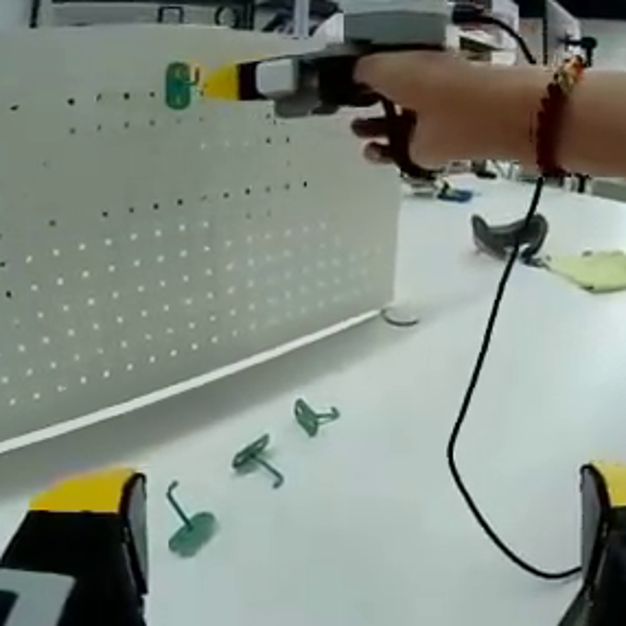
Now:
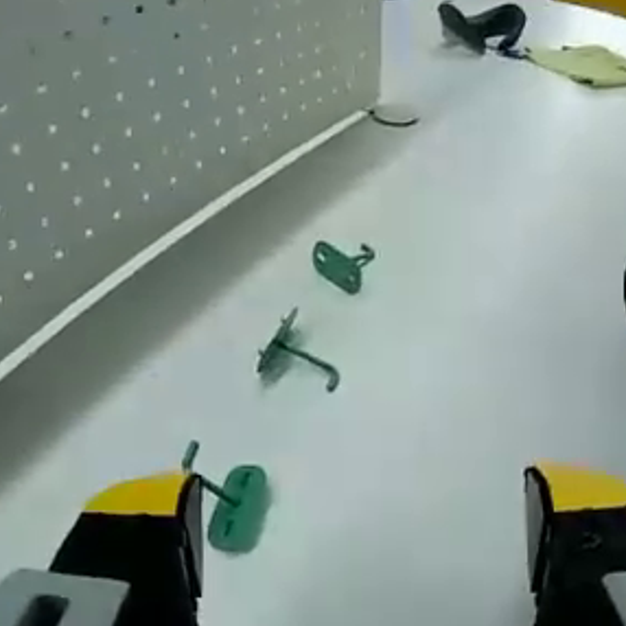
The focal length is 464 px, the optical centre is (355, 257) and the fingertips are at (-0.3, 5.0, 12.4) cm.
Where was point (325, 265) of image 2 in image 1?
[300, 416]
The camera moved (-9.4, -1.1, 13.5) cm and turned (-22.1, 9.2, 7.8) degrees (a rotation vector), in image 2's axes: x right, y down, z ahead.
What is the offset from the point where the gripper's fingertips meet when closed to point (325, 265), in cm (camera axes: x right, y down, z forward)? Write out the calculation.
Same point in image 1: (300, 416)
Lens distortion: small
Without the rotation = (300, 416) rotated by (22.1, -9.2, -7.8) degrees = (237, 244)
Disparity in x = 237 - 325 = -88 px
Pixels from centre = 237 - 355 = -118 px
Depth = (focal length * move right - pixels from centre * move ahead) / disparity = (464 * (-9.4) - (-118) * 13.5) / (-88) = (-4361.6 - (-1593)) / (-88) = -2768.6 / (-88) = 31.5 cm
Right of the camera = (x - centre x) * depth / focal length = (325 - 355) * 31.5 / 464 = -2.0 cm
Down from the camera = (y - centre y) * depth / focal length = (265 - 257) * 31.5 / 464 = 0.5 cm
Offset = (right, down, depth) - fingertips = (-2.0, 0.5, 31.5) - (-0.3, 5.0, 12.4) = (-1.7, -4.5, 19.1) cm
Between the fingers? no
